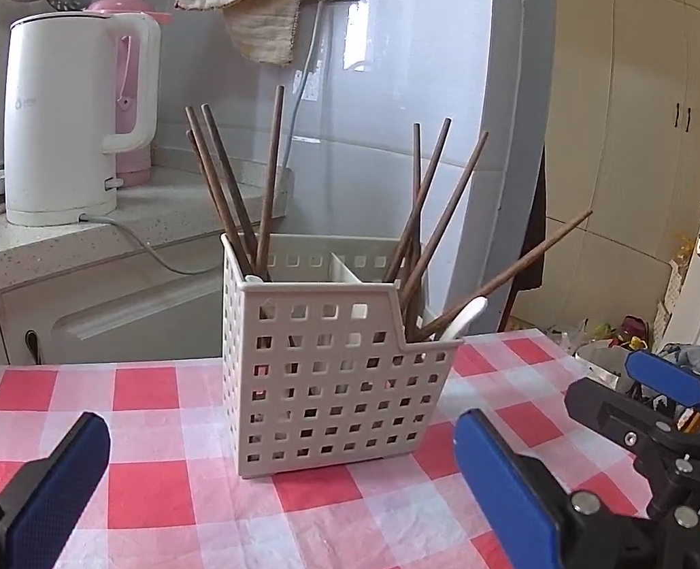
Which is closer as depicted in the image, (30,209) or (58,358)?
(30,209)

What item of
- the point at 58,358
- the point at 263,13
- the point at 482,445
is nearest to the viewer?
the point at 482,445

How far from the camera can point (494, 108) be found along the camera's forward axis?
51.5 centimetres

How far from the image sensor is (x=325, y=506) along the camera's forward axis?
24.8cm

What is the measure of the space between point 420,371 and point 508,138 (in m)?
0.516

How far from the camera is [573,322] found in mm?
2104

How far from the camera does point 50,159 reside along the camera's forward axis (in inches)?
14.08

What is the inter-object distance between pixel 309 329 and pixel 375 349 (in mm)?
45

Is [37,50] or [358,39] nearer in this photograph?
[37,50]

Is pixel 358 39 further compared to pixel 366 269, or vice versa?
pixel 358 39

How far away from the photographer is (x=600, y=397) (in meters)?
0.147

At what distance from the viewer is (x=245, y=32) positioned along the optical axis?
539 millimetres

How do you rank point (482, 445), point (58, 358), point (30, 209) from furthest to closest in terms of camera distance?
point (58, 358) > point (30, 209) > point (482, 445)

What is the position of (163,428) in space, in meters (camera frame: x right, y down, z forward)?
(-0.138, 0.109, 0.282)

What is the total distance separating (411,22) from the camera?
0.481 metres

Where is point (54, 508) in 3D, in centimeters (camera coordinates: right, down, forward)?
(-6.3, 5.0, 6.5)

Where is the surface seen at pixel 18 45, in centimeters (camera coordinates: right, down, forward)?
(-34.8, -27.4, 29.6)

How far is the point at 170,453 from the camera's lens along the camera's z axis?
261 millimetres

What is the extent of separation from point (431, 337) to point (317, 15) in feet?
1.655

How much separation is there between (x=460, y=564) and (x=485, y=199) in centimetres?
49.7

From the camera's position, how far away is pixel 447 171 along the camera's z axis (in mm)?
519

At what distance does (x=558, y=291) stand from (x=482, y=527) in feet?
7.080

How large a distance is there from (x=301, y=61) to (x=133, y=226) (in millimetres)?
360
